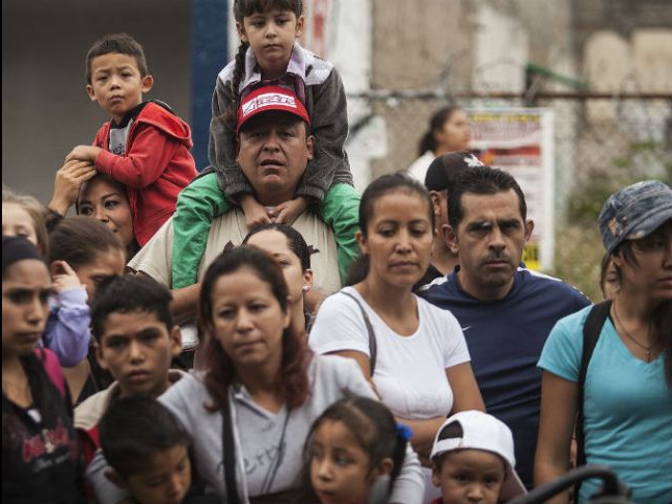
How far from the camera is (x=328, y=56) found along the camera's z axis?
37.3 feet

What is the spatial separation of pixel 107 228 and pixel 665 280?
1885 millimetres

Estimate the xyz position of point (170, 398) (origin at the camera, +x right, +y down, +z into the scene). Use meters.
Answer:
(-0.46, 0.40, 3.43)

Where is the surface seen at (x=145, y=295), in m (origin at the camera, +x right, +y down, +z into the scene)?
(-0.55, 0.13, 3.59)

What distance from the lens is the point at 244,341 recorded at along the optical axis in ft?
11.2

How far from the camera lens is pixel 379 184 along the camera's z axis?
13.2ft

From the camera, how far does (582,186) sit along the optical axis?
18.1 metres

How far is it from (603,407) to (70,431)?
160cm

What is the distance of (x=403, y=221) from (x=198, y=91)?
424cm

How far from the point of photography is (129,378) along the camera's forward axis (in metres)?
3.54

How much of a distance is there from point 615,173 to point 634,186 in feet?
49.7

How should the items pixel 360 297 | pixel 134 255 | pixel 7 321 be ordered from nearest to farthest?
pixel 7 321 < pixel 360 297 < pixel 134 255

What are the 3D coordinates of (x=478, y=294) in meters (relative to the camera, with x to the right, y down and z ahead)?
(0.50, 0.15, 4.38)

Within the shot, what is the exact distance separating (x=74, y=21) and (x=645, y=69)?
16.2 metres

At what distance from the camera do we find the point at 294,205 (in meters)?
4.54

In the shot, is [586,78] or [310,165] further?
[586,78]

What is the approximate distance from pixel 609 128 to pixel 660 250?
17145mm

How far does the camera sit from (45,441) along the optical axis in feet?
10.7

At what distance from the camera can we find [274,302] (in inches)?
138

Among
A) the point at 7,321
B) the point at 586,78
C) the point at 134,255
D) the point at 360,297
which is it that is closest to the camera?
the point at 7,321

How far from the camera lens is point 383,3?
1355 cm

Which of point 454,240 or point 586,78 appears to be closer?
point 454,240

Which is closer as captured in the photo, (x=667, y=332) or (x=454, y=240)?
(x=667, y=332)
